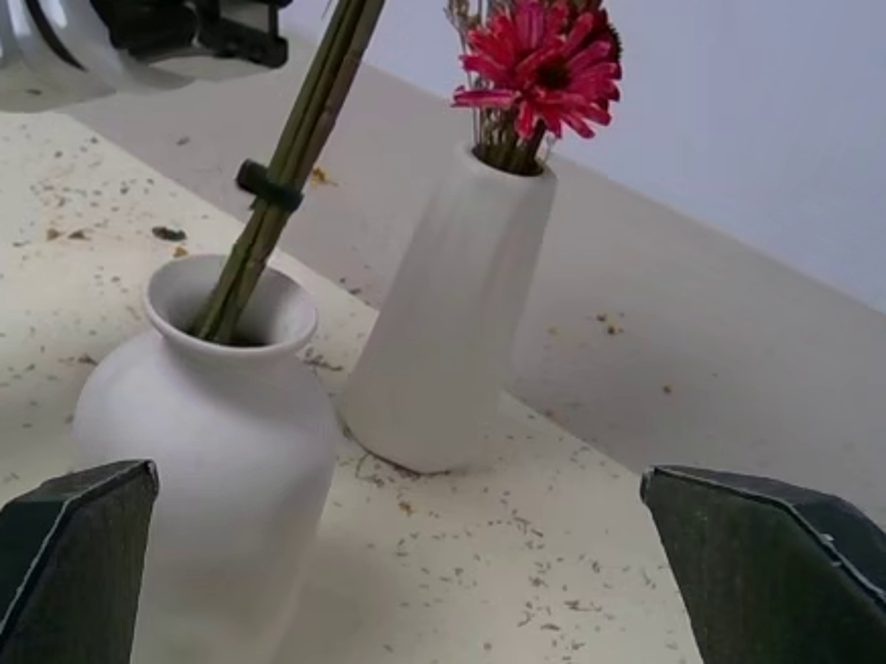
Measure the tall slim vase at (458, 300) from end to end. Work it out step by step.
Physical size ≈ 13.8 cm
Edges: (397, 464), (505, 175)
Apparent size = sqrt((505 - 397)^2 + (464 - 175)^2) = 309 px
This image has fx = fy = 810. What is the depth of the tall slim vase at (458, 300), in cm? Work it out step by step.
Distance from the camera = focal length * physical size / apparent size = 810 * 13.8 / 309 = 36.2 cm
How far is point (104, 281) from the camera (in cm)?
45.4
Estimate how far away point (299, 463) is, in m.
0.219
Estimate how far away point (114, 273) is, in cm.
46.2
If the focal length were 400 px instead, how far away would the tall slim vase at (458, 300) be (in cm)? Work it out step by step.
Distance from the camera = focal length * physical size / apparent size = 400 * 13.8 / 309 = 17.9 cm
